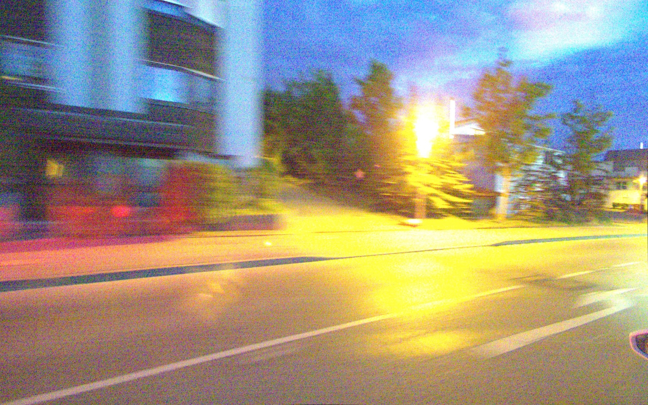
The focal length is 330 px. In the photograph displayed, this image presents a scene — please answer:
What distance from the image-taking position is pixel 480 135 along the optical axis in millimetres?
19387

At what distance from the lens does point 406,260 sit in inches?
329

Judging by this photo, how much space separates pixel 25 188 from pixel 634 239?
2363 centimetres

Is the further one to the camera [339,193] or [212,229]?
[339,193]

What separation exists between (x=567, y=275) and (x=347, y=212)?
9.66 metres

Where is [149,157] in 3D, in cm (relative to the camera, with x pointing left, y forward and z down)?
(585, 1097, -150)

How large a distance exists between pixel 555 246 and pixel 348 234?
743 centimetres

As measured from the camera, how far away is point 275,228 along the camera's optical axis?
10.8 metres

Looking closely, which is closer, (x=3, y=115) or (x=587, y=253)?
(x=3, y=115)

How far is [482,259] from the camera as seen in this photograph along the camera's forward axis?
8.89 metres

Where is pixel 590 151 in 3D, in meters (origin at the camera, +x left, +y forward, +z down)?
(-15.67, 19.76, -3.06)

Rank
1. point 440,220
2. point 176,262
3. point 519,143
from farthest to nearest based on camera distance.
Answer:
1. point 519,143
2. point 440,220
3. point 176,262

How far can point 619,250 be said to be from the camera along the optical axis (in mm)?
11235

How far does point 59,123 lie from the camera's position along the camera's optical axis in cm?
888

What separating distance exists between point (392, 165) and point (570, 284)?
39.5 ft

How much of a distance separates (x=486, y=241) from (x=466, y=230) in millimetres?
2433

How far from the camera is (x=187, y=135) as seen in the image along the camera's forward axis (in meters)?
10.3

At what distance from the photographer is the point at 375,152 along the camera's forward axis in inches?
702

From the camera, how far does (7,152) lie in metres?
6.88

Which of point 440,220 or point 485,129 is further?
point 485,129

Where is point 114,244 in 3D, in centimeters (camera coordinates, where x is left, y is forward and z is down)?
(503, 788, 91)

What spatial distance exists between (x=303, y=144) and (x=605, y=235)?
17.9 m

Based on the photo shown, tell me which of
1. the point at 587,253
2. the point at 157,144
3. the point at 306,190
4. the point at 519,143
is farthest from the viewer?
the point at 306,190
